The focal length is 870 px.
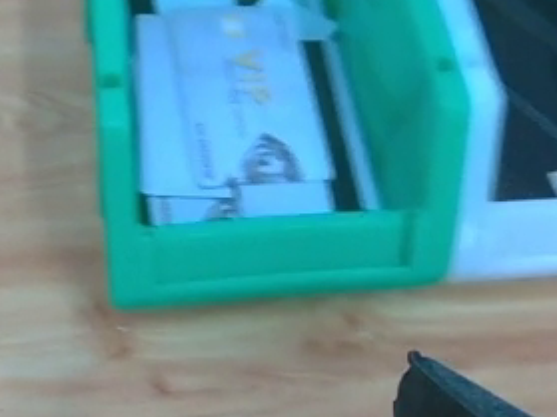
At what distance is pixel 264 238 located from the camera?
29.6 centimetres

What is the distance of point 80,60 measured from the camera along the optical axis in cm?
37.7

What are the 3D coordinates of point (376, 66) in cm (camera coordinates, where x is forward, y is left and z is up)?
(34.7, -3.6, 5.4)

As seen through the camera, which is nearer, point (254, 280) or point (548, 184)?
point (254, 280)

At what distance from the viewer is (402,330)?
0.336 m

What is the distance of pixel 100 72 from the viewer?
277 mm

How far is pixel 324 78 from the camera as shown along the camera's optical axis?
365 mm

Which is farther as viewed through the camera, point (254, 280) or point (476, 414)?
point (254, 280)

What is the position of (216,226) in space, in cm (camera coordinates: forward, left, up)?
(29.4, 2.2, -0.6)

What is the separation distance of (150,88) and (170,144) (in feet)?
0.089

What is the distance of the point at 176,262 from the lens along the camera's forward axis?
291mm

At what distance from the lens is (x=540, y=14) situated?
40.3 cm

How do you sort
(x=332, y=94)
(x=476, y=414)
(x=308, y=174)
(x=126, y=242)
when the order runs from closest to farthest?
(x=476, y=414)
(x=126, y=242)
(x=308, y=174)
(x=332, y=94)

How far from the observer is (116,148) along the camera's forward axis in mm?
271

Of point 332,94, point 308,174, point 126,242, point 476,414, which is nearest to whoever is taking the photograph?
point 476,414

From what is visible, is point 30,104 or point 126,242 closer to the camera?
point 126,242

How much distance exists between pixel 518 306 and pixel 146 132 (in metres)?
0.159

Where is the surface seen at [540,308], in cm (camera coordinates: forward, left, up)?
(35.1, -10.0, -4.0)

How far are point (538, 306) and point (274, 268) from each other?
0.375 feet

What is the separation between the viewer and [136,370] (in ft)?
1.014

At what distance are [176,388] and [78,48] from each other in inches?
6.41

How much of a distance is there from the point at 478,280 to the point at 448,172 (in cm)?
6.8

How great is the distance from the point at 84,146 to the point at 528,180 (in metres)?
0.176
